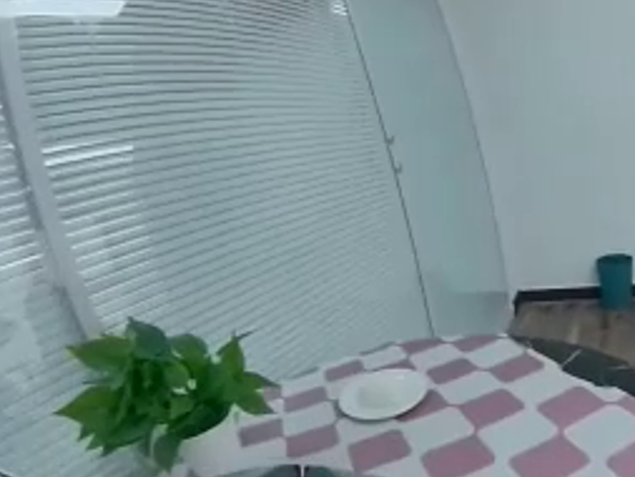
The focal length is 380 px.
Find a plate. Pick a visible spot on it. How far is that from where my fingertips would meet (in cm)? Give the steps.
Where the fingertips would meet: pixel (291, 470), depth ≈ 10.7 cm
Plate: pixel (377, 397), depth ≈ 61.5 cm
Ahead = object depth − fingertip depth = 61.5 − 10.7 = 50.8 cm
Right of the fingertips ≈ 11.2 cm
Down from the fingertips ≈ 12.4 cm
Straight-line distance = √(ahead² + right² + down²) = √(50.8² + 11.2² + 12.4²) = 53.5 cm
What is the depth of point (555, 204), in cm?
191.3
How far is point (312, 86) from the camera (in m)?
0.992
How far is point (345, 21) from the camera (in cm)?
112.2
